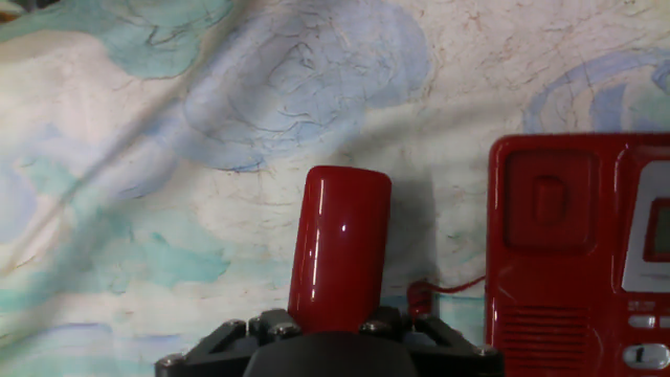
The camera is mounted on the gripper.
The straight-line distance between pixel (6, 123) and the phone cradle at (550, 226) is 0.332 metres.
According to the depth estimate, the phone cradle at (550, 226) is 0.242 metres from the camera.
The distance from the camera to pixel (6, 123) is 0.304 metres.
